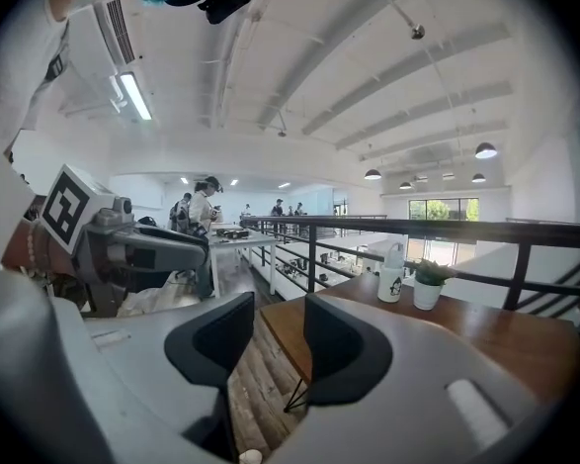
Would the white bottle at x=391, y=274 be more than 0.8 ft from the camera in this shot?
A: Yes
B: No
Answer: A: Yes
Would the spot at pixel x=359, y=159 be more than 40 ft from the camera in this shot?
A: No
B: Yes
Answer: A: No
Would the spot at pixel x=356, y=235 be more than 30 ft from the camera in this shot?
A: No
B: Yes
Answer: A: No
Would the spot at pixel x=383, y=256 be more than 2 ft from the camera in this shot?
A: Yes
B: No
Answer: A: Yes
Would the spot at pixel x=326, y=135 be more than 20 ft from the camera in this shot?
A: No
B: Yes
Answer: A: No
